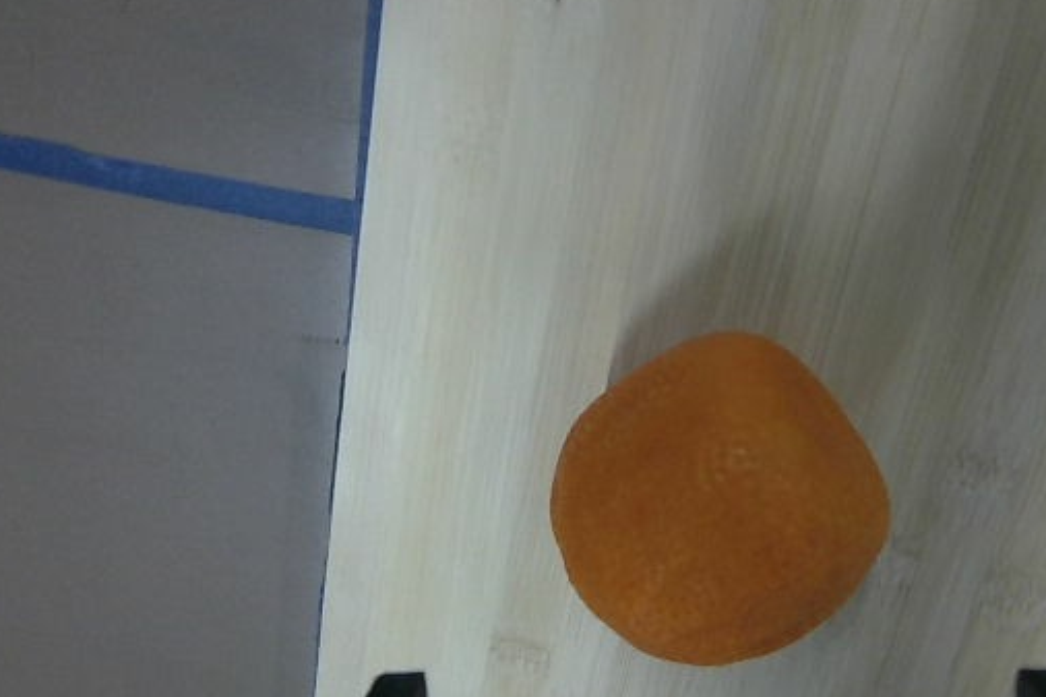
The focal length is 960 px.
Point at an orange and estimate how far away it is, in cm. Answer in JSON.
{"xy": [722, 503], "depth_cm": 19.6}
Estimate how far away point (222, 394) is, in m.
0.29
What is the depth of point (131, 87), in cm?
26.1
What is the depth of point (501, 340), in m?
0.26
